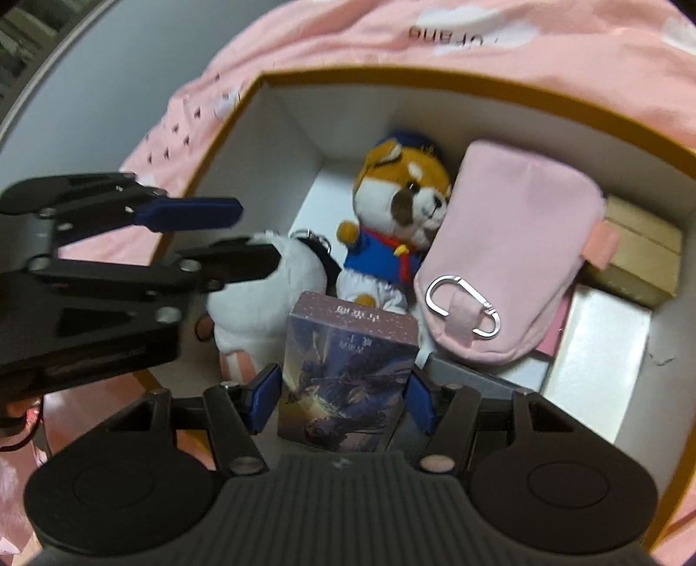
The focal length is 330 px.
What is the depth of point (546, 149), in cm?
14.0
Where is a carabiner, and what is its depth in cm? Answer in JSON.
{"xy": [455, 280], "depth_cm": 16.2}
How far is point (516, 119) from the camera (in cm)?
13.6
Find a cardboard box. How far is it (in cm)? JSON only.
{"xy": [349, 354], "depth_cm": 11.3}
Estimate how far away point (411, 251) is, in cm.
19.6
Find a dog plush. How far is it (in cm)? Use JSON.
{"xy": [402, 189], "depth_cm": 17.8}
